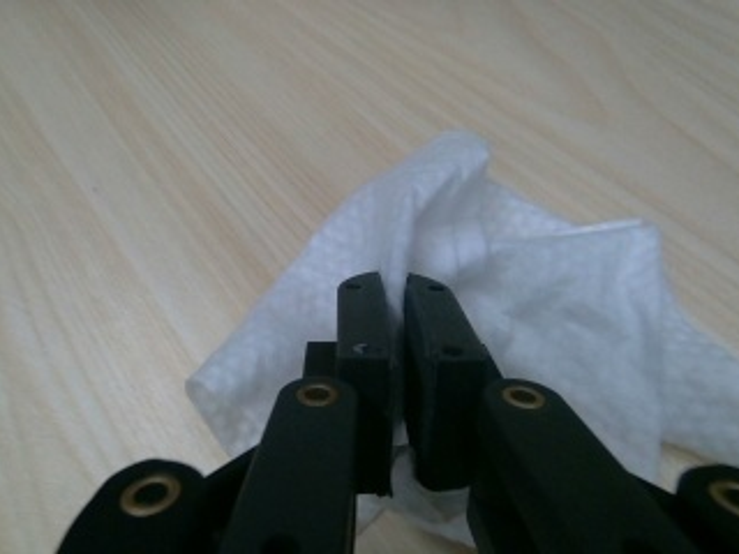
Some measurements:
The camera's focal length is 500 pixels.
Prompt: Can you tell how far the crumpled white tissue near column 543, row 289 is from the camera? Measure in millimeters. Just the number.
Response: 102

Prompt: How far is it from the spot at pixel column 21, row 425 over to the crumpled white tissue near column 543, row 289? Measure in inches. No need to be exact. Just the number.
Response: 5

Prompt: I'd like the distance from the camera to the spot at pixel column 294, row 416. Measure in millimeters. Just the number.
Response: 64

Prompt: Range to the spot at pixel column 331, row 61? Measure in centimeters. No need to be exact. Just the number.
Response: 16

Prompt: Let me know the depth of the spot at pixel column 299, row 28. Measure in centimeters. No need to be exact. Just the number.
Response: 17

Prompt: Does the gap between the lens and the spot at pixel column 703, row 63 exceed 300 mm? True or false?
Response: False.

